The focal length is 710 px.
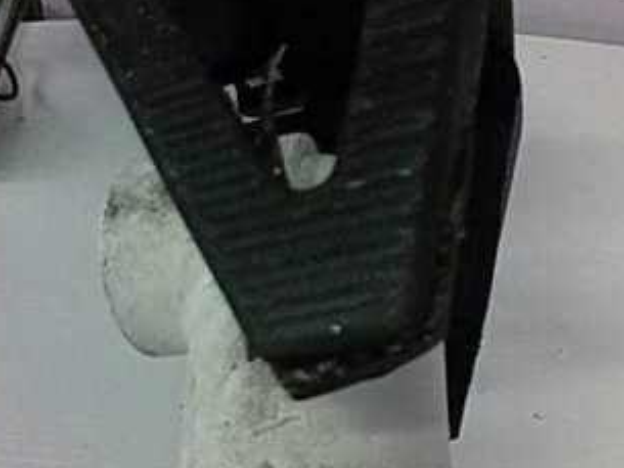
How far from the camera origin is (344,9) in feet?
0.328

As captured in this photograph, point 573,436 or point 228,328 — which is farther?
point 573,436

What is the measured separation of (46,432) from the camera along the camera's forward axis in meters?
0.322

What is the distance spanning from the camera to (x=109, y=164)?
17.00 inches

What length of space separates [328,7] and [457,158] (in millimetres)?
45

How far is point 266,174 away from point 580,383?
351 millimetres

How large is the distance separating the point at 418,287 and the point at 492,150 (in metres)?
0.076

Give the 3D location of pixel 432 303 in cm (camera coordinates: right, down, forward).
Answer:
(1.1, 0.6, 6.2)

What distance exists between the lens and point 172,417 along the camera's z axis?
334 mm

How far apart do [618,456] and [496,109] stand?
286 millimetres

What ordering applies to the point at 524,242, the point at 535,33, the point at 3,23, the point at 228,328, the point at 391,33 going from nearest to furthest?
the point at 391,33
the point at 228,328
the point at 524,242
the point at 3,23
the point at 535,33

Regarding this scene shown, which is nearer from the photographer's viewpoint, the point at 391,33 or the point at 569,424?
the point at 391,33

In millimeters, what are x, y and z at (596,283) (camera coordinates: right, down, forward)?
(176, 30, 413)

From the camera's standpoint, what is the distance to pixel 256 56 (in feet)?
0.333

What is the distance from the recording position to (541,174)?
467 mm

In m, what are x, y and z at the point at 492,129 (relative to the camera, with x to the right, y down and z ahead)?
(0.034, -0.020, 0.130)

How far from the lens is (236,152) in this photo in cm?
6.7

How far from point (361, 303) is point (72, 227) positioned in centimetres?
36.9

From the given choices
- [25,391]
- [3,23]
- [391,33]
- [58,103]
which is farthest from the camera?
[3,23]

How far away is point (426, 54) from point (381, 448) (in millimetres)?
44

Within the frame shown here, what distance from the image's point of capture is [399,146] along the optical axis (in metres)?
0.062

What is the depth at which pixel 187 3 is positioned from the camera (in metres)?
0.090

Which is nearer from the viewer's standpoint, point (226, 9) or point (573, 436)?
point (226, 9)
